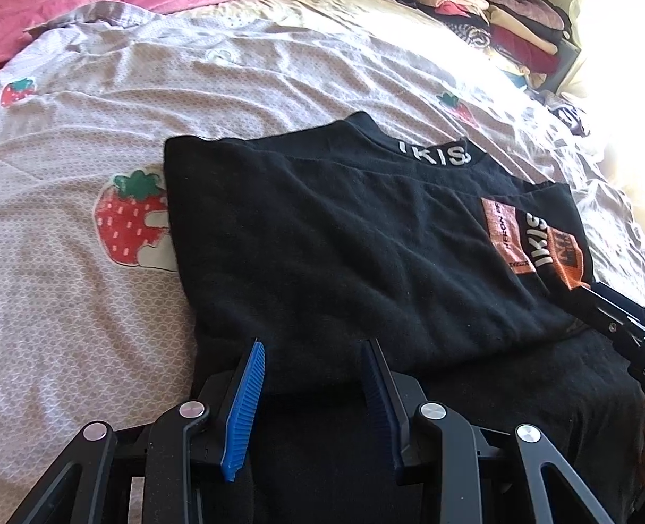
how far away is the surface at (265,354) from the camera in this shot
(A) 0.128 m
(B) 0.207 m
A
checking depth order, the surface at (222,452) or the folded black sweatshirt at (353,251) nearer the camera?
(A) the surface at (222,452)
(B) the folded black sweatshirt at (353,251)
A
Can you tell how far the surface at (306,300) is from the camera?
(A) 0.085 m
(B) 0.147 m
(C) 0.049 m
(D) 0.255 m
B
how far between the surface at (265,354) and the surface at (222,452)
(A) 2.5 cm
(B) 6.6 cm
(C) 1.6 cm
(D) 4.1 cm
B
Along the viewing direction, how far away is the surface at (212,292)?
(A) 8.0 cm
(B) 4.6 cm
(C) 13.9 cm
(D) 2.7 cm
C
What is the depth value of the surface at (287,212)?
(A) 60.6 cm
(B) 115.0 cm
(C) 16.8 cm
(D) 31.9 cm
C
